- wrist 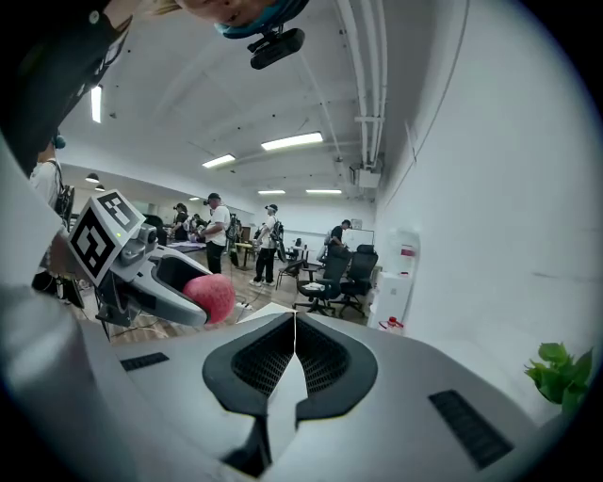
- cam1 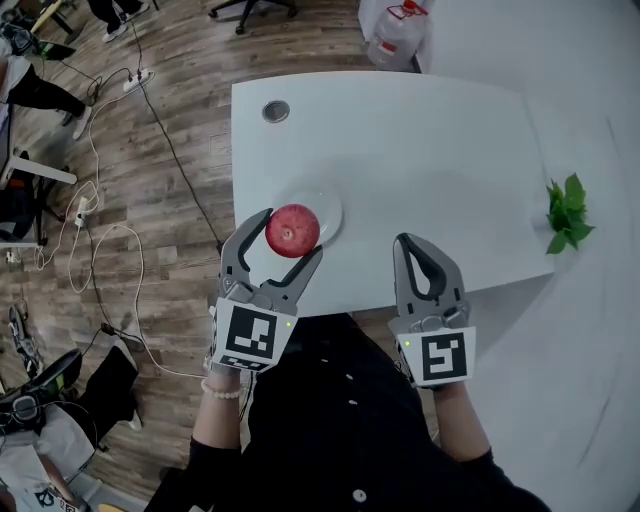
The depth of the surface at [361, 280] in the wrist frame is 1.9 m.
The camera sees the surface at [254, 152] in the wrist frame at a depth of 3.6 m.
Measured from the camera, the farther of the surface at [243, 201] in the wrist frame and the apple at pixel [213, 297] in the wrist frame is the surface at [243, 201] in the wrist frame.
